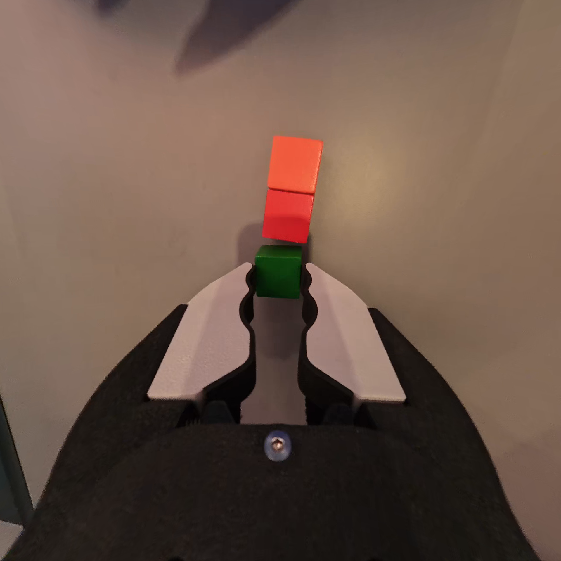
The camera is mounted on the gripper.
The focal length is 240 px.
(1) At what distance from the camera does point <538, 319> appear in cm? Number only.
Solution: 14.5
(2) Tell which is farther away: point <546, 368> or point <391, 83>.
Solution: point <546, 368>
(3) Compute the depth of point <494, 368> in camera coordinates. Answer in cm. Number only.
Solution: 15.7
(4) From where this photo was taken, how far away is point <518, 401> in cm? Number only.
Solution: 16.0
(5) What's the distance from my viewpoint to point <103, 202> in cm? Number only.
Solution: 16.5
(6) Could you estimate how far point <100, 287> is from the camera in cm? Number only.
Solution: 18.3
